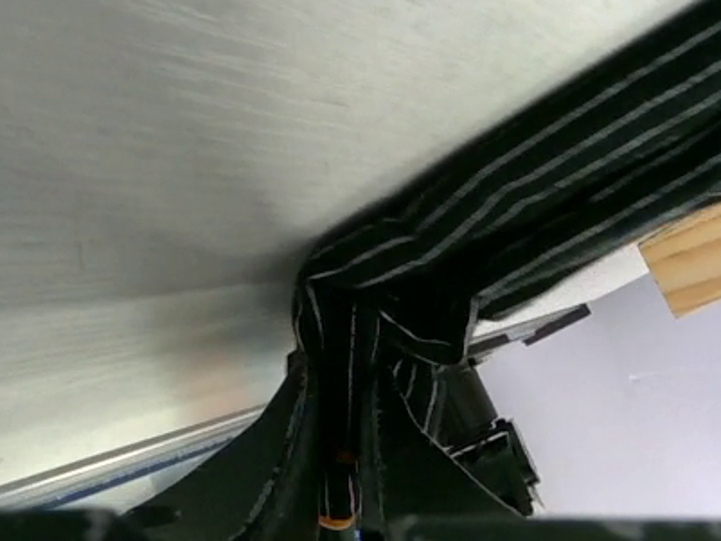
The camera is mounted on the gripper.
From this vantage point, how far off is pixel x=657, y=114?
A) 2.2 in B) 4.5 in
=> B
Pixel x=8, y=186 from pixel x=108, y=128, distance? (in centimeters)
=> 1.2 cm
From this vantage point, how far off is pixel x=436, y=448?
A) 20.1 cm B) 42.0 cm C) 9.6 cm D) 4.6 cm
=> C
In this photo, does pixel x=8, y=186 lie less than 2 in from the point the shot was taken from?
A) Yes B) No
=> B
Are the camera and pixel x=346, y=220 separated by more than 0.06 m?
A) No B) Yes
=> B
